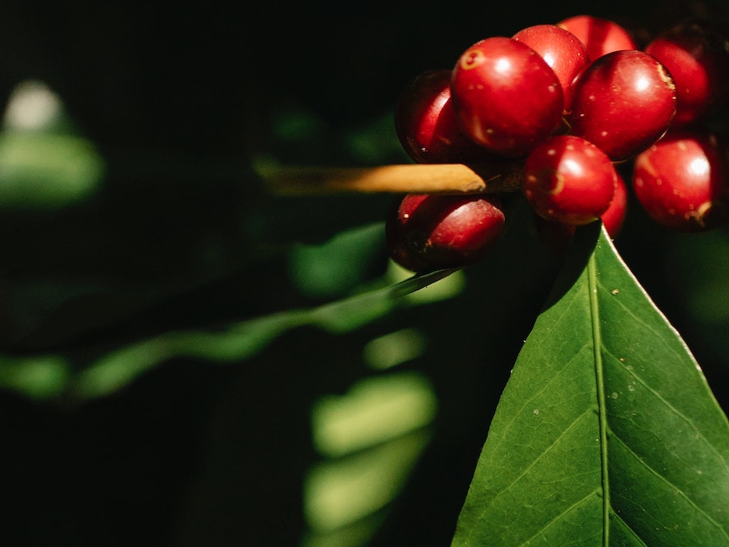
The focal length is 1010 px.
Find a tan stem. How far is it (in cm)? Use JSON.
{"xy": [393, 179], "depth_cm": 11.9}
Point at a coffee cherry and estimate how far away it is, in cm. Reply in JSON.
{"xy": [442, 231], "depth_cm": 12.8}
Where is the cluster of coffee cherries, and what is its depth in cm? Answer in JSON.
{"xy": [602, 130], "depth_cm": 12.7}
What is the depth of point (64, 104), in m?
0.131
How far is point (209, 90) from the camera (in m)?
0.140
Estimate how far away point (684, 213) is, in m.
0.137
